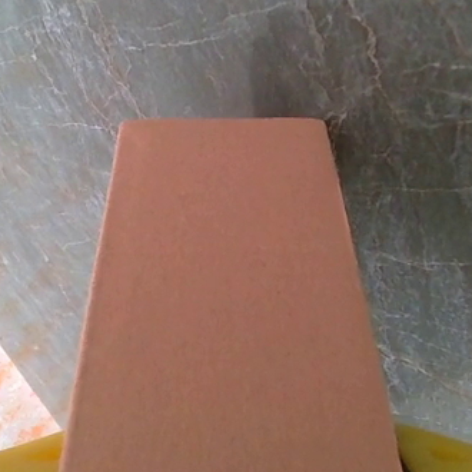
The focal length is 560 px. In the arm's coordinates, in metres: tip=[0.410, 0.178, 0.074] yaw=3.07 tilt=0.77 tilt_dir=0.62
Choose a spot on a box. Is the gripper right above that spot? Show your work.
Box: pixel (229, 359)
Where the gripper would land: (403, 238)
Error right in the image ≈ -0.004 m
Error up in the image ≈ 0.027 m (measured in the arm's xy plane; from this camera angle, the point appears below the landing spot)
Image right, in the arm's axes = (cos(yaw), sin(yaw)) = (cos(3.07), sin(3.07)) = (-0.997, 0.072)
Image up, in the arm's axes = (-sin(yaw), cos(yaw)) = (-0.072, -0.997)
Move = error right × image right + error up × image up = -0.004 × (-0.997, 0.072) + 0.027 × (-0.072, -0.997) = (0.002, -0.027) m
New position = tip + move = (0.410, 0.178) + (0.002, -0.027) = (0.412, 0.151) m
Length of the move = √(0.002² + (-0.027)²) = 0.027 m
Lined up (within 0.02 m)? 0.027 ≥ 0.02, so no
